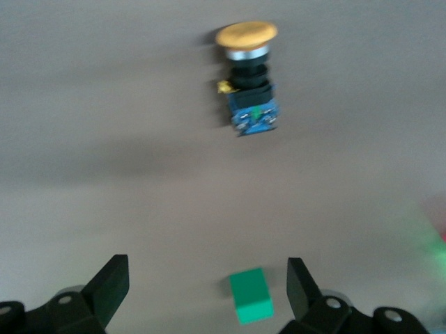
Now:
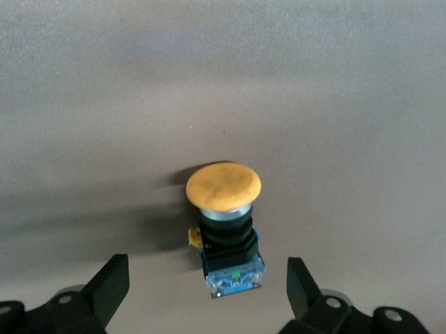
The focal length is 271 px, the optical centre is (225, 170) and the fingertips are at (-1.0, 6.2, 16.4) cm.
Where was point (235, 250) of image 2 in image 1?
[257, 90]
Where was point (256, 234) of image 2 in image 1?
[273, 82]
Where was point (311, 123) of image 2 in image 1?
out of view
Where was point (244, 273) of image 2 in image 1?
[264, 114]
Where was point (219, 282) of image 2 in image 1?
[244, 122]
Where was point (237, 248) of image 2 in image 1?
[258, 88]
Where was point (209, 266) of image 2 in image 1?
[236, 105]
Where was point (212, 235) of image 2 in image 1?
[239, 77]
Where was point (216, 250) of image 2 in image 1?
[241, 91]
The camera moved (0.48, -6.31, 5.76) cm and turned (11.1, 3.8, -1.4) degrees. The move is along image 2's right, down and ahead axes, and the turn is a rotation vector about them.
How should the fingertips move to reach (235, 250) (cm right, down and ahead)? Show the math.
In image 1: (257, 90)
Lens distortion: small
With the camera's turn undone = (257, 90) rotated by (-11.1, -3.8, 1.4) degrees = (239, 145)
Disparity in y = 145 − 250 = -105 px
Pixels from centre = 145 − 170 = -25 px
Depth = (focal length × move down − pixels from centre × move ahead) / disparity = (271 × (-6.31) − (-25) × 5.76) / (-105) = (-1710.01 − (-144)) / (-105) = -1566.01 / (-105) = 14.9 cm
Right of the camera = (x − centre x) × depth / focal length = (235 − 225) × 14.9 / 271 = 0.5 cm
Down from the camera = (y − centre y) × depth / focal length = (250 − 170) × 14.9 / 271 = 4.4 cm
Offset = (right, down, depth) − fingertips = (0.5, 4.4, 14.9) − (-1.0, 6.2, 16.4) = (1.5, -1.8, -1.5) cm
Would the fingertips close on that exact spot? no
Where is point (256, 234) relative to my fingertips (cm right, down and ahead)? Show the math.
In image 1: (273, 82)
Lens distortion: small
With the camera's turn undone = (273, 82) rotated by (-11.1, -3.8, 1.4) degrees = (254, 139)
Disparity in y = 139 − 234 = -95 px
Pixels from centre = 139 − 170 = -31 px
Depth = (focal length × move down − pixels from centre × move ahead) / disparity = (271 × (-6.31) − (-31) × 5.76) / (-95) = (-1710.01 − (-178.56)) / (-95) = -1531.45 / (-95) = 16.1 cm
Right of the camera = (x − centre x) × depth / focal length = (256 − 225) × 16.1 / 271 = 1.8 cm
Down from the camera = (y − centre y) × depth / focal length = (234 − 170) × 16.1 / 271 = 3.8 cm
Offset = (right, down, depth) − fingertips = (1.8, 3.8, 16.1) − (-1.0, 6.2, 16.4) = (2.8, -2.4, -0.3) cm
Would the fingertips close on that exact spot? no
